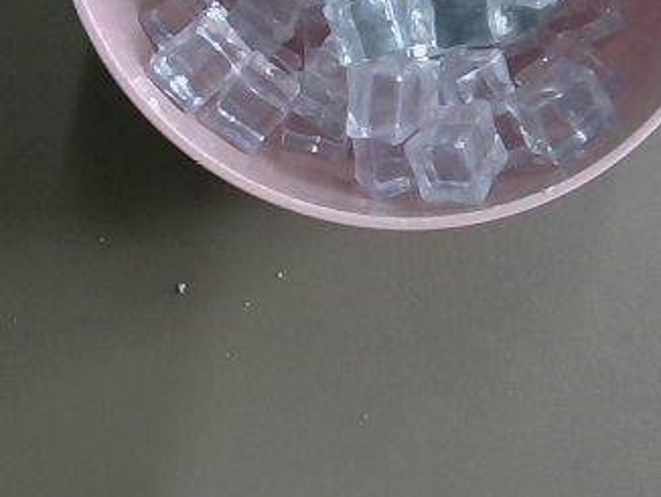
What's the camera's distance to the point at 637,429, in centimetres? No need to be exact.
36 cm
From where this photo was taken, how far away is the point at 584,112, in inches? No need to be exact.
11 in
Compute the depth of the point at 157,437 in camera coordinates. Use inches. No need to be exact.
14 in
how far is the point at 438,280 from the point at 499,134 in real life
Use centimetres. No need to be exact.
9 cm
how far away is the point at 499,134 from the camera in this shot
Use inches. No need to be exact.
11 in
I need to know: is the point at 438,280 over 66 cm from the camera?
no
